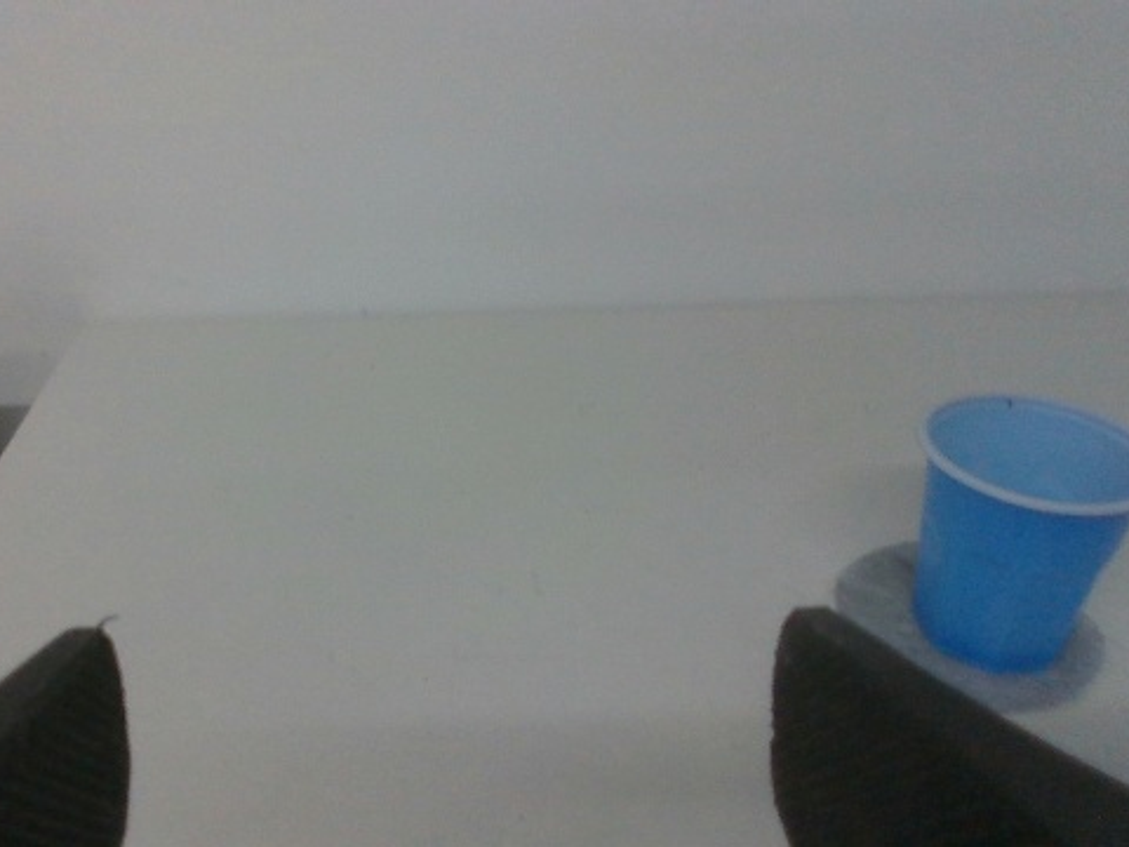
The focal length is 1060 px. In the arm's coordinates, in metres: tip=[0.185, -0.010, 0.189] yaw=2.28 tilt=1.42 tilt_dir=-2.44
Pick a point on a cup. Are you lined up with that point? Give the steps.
Cup: pixel (1026, 535)
Where the gripper would land, going straight down: below the image
Gap right in the image: about 0.179 m
Gap up in the image: about 0.169 m
Image right, in the arm's axes = (cos(yaw), sin(yaw)) = (cos(2.28), sin(2.28)) = (-0.651, 0.759)
Image up, in the arm's axes = (-sin(yaw), cos(yaw)) = (-0.759, -0.651)
Move = gap right * image right + gap up * image up = 0.179 * (-0.651, 0.759) + 0.169 * (-0.759, -0.651) = (-0.245, 0.026) m
New position = tip + move = (0.185, -0.010) + (-0.245, 0.026) = (-0.060, 0.016) m
Distance to move = sqrt((-0.245)^2 + 0.026^2) = 0.246 m
Lined up (within 0.02 m)? 0.246 >= 0.02, so no
